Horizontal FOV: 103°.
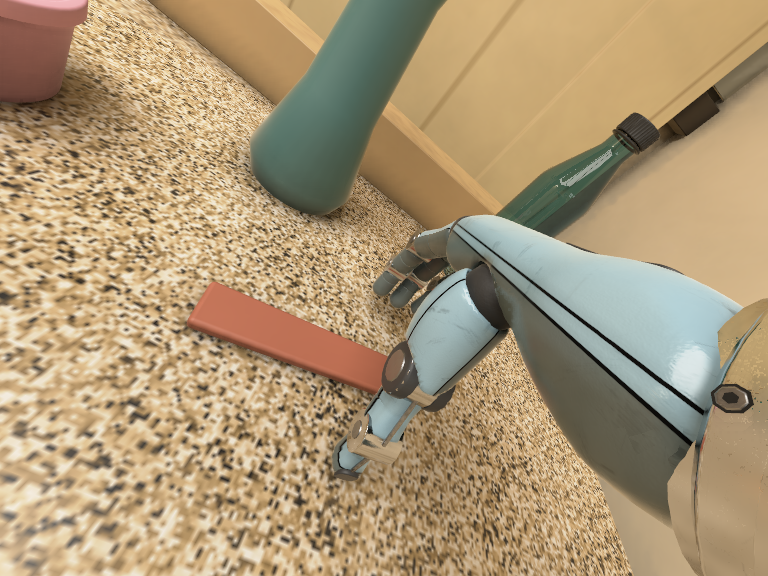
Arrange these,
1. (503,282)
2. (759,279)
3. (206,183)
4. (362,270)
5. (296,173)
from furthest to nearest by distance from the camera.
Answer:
(759,279)
(362,270)
(296,173)
(206,183)
(503,282)

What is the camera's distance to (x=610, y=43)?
0.582m

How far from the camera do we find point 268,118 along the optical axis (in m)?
0.258

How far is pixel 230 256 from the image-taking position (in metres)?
0.204

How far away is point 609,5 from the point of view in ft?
1.815

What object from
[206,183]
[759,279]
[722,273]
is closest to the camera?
[206,183]

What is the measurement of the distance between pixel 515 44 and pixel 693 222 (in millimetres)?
466

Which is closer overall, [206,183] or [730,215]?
[206,183]

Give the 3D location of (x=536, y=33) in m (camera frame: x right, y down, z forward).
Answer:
(0.295, -0.492, 0.591)

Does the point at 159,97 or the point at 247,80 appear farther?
the point at 247,80

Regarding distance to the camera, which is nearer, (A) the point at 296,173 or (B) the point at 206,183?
(B) the point at 206,183

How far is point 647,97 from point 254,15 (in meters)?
0.737

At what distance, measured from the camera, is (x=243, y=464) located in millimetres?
138

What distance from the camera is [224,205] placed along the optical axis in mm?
229

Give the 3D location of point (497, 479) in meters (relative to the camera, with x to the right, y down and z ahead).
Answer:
(0.086, 0.145, 0.232)

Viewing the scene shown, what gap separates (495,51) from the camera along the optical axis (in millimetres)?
616

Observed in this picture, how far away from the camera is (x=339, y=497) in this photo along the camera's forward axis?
15.5 cm

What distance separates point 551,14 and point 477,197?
45.4 centimetres

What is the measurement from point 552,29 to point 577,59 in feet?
0.250

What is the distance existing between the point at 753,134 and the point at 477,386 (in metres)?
0.705

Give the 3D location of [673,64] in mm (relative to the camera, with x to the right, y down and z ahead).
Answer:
(553, -427, 584)

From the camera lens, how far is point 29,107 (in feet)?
0.589

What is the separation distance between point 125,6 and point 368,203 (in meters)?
0.314
